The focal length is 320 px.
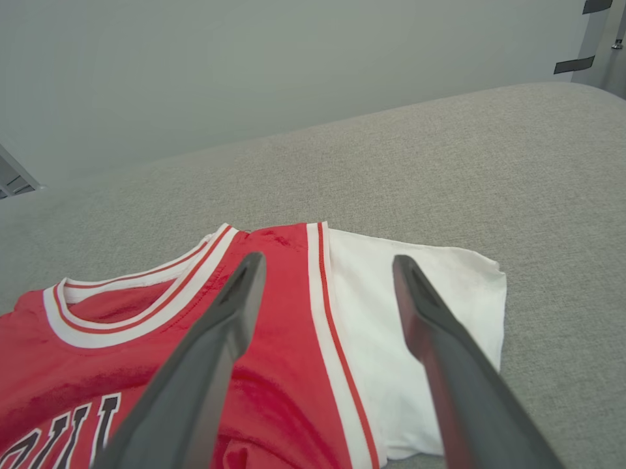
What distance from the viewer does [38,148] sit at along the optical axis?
2.272ft

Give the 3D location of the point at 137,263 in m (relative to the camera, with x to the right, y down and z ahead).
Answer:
(-0.154, 0.025, 0.280)

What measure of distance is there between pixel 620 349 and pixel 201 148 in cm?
69.7

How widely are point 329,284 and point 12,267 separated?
1.112ft

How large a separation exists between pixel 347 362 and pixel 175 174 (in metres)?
0.317

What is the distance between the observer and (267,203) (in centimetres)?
30.0

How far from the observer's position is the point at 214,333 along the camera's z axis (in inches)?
2.98

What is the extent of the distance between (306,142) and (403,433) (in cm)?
31.4

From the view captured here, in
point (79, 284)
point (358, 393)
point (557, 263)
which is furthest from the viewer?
point (79, 284)

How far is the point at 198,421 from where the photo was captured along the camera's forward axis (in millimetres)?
60

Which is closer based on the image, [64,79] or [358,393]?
[358,393]

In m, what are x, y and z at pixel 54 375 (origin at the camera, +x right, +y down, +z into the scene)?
(-0.173, 0.095, 0.210)

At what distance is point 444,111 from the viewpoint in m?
0.374

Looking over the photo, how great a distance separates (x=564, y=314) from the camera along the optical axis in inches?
7.04

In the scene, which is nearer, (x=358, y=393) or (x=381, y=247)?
(x=358, y=393)

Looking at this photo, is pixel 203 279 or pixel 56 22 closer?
pixel 203 279

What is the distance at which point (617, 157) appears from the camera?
0.259 metres

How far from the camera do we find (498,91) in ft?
1.290

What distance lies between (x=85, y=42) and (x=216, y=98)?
0.231 m

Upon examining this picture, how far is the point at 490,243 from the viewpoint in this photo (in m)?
0.221

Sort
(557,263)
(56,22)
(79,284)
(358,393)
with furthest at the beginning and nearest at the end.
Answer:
(56,22) > (79,284) > (557,263) > (358,393)

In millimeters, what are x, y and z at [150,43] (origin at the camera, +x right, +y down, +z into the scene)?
(-276, -325, 535)

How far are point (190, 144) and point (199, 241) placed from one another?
465mm
